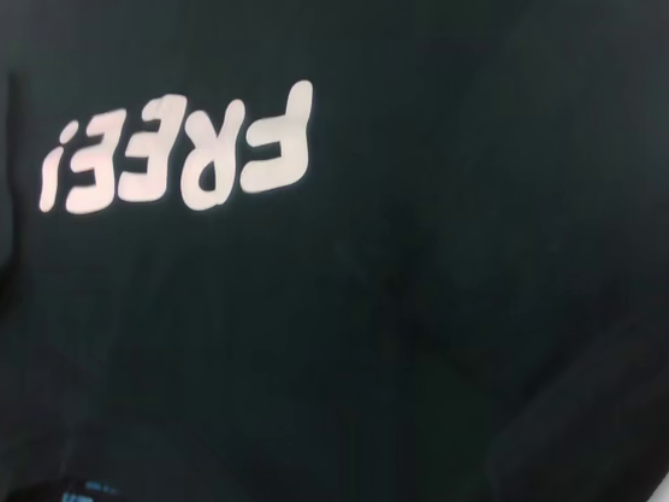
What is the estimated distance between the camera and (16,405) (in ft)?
1.127

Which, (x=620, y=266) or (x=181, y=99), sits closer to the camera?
(x=620, y=266)

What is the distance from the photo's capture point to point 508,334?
0.721 ft

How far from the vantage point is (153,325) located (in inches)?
12.11

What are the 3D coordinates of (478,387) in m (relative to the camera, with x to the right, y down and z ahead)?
(0.044, 0.041, 0.220)

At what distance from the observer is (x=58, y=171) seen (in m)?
0.381

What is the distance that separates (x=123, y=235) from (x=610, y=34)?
221 millimetres

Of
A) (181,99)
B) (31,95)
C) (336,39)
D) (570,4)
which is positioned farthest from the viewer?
(31,95)

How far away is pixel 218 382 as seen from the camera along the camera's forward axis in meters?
0.278

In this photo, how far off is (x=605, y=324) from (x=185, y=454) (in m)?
0.160

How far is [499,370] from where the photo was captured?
0.715 feet

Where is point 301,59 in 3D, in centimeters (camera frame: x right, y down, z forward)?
(-1.4, -7.9, 30.4)

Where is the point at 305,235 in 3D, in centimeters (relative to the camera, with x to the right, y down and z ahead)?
(-1.1, -0.6, 27.6)

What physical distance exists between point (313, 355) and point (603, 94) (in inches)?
5.05

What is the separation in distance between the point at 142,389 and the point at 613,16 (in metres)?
0.222

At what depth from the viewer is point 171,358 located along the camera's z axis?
296mm

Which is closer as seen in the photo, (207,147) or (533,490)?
(533,490)

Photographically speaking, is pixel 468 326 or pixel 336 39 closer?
pixel 468 326

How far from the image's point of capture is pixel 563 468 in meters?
0.200

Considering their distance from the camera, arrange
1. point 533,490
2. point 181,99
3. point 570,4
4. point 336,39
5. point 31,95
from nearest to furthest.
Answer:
1. point 533,490
2. point 570,4
3. point 336,39
4. point 181,99
5. point 31,95

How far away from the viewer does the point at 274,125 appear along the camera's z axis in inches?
11.87

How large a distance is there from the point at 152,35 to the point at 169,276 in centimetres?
13.4

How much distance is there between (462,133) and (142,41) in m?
0.199
